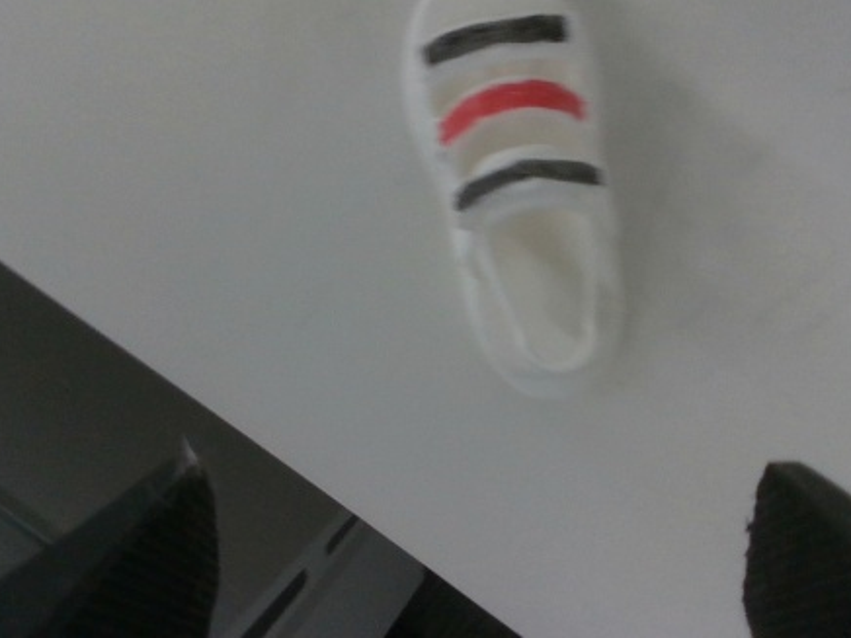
To face the shoe at (520, 170) head-on, the hand should translate 1.6 centimeters to the right and 2.1 centimeters up.
The along-axis distance from the fingertips to the shoe at (520, 170) works out to 13.0 centimeters.
